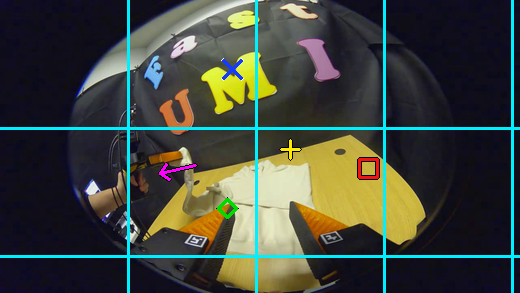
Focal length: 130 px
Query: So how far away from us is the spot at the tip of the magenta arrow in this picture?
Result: 77.1 cm
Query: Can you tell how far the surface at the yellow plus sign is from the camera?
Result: 72.5 cm
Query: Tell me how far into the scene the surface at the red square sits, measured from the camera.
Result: 34.1 cm
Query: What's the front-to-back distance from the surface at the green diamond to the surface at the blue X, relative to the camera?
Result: 41.3 cm
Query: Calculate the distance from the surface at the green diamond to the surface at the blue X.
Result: 69.5 cm
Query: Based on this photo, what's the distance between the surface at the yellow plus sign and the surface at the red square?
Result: 44.5 cm
